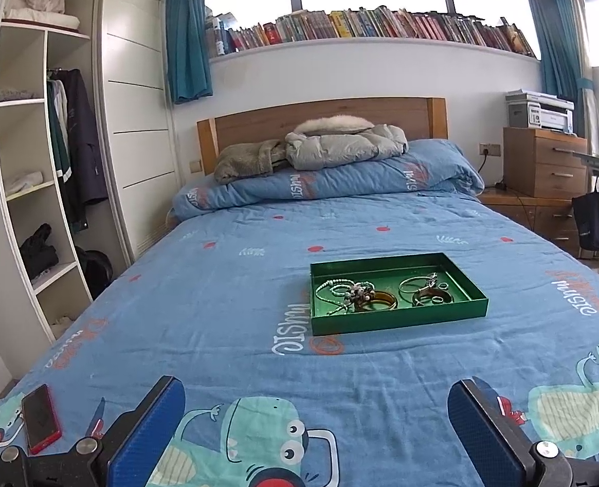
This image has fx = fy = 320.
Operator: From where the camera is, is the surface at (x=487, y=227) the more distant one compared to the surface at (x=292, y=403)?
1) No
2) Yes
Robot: 2) Yes
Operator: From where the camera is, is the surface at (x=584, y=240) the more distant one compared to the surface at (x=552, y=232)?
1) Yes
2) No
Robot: 2) No
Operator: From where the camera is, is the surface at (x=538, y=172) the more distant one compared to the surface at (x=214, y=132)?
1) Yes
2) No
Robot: 2) No
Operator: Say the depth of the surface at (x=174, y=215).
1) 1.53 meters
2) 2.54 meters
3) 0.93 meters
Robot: 1) 1.53 meters
